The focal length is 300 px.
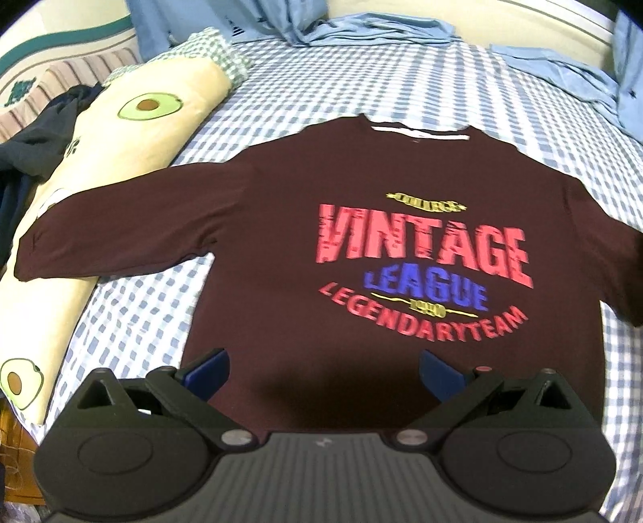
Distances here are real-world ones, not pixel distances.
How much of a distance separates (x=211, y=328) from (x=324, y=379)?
14.7 centimetres

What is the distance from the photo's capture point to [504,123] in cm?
47.8

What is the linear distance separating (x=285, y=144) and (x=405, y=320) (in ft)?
1.213

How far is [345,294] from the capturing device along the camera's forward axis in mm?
325

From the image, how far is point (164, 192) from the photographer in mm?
431

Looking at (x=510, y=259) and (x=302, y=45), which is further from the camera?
(x=302, y=45)

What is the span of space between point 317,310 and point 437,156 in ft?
1.061

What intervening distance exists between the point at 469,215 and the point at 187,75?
673 millimetres

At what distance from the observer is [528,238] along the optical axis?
34.1 centimetres

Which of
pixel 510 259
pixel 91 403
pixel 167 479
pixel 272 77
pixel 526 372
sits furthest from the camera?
pixel 272 77

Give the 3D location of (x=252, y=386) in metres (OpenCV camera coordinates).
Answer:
(-0.077, 0.111, 0.294)

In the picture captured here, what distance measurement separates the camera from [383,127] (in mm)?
477

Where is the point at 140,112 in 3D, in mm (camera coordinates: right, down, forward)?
(-383, -347, 458)

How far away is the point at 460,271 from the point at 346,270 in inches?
5.51

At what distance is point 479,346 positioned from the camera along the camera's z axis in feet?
0.910

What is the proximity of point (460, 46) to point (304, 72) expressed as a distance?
57.3 cm

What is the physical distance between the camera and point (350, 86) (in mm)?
593

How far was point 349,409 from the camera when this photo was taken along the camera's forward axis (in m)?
0.267

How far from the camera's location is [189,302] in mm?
371

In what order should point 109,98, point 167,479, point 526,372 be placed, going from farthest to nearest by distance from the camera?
point 109,98 → point 526,372 → point 167,479

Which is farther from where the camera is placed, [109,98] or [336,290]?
[109,98]

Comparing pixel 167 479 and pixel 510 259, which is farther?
pixel 510 259

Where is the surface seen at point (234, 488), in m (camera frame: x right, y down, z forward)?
(-0.017, 0.038, 0.044)
